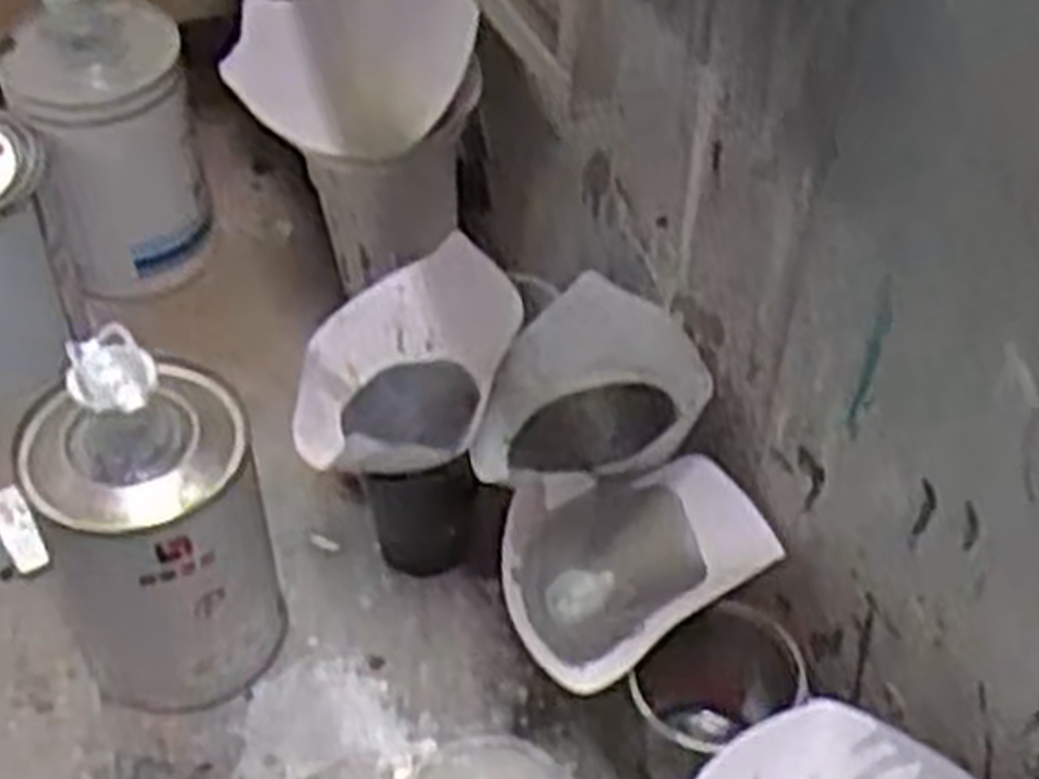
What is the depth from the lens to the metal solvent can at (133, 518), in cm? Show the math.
Opposite edges: (88, 339), (226, 700)
Actual size across the line of sight ≈ 17.5 cm
Size in pixels = √((226 − 88)² + (700 − 339)²) = 386 px
Focal length ≈ 1440 px
Distance from the camera = focal length × actual size / size in pixels = 1440 × 17.5 / 386 = 65.3 cm
